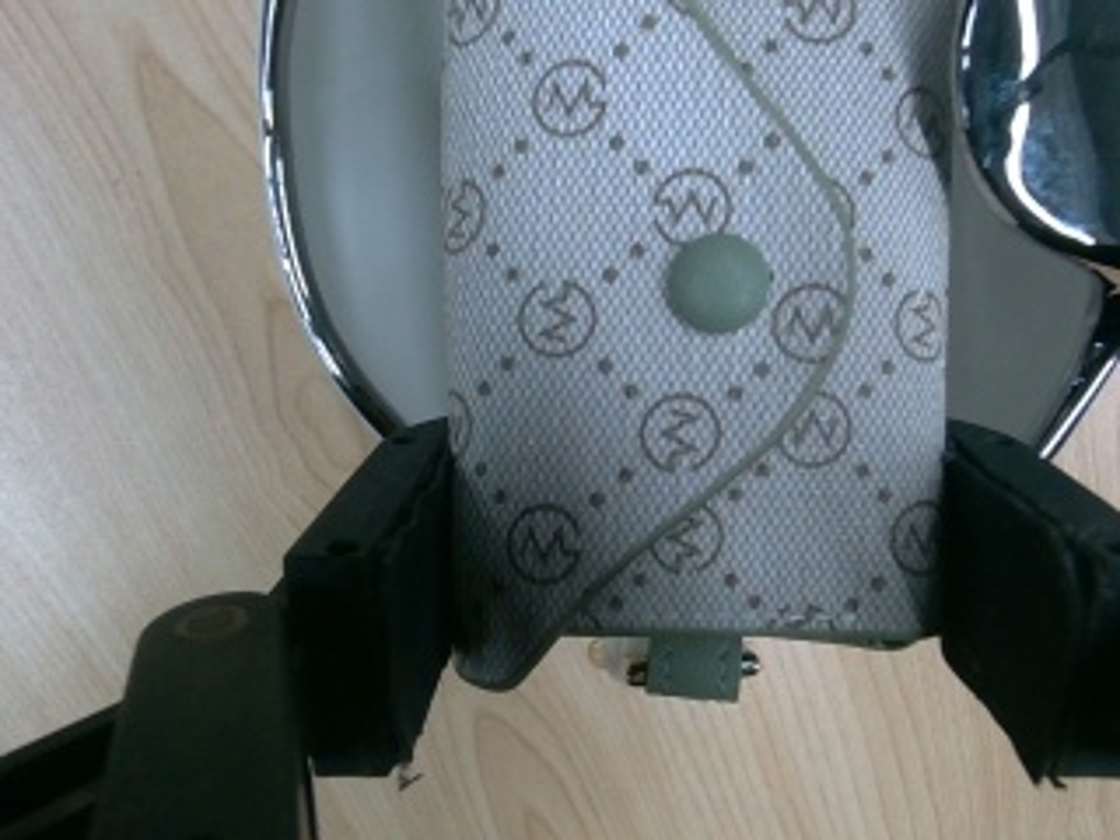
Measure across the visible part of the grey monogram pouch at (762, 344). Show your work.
Physical size ≈ 5.3 cm
Endpoints: (449, 344), (943, 344)
Size in pixels = 943 - 449 = 494 px
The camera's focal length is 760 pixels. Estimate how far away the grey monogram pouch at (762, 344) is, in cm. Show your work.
Depth = focal length * physical size / size in pixels = 760 * 5.3 / 494 = 8.2 cm
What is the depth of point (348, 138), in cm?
12.0
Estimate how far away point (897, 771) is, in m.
0.26
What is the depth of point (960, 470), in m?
0.08
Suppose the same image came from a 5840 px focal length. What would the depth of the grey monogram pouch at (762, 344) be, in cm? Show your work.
Depth = focal length * physical size / size in pixels = 5840 * 5.3 / 494 = 62.7 cm
